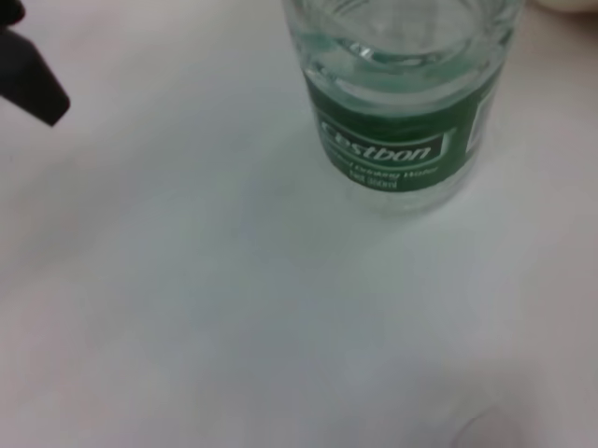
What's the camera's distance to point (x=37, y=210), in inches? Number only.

9.8

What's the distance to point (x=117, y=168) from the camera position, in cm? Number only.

24.9

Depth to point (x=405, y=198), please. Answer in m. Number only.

0.202

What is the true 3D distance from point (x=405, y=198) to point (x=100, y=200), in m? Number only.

0.131

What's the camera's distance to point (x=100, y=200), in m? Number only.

0.246

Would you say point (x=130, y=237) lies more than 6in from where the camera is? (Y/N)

Y.

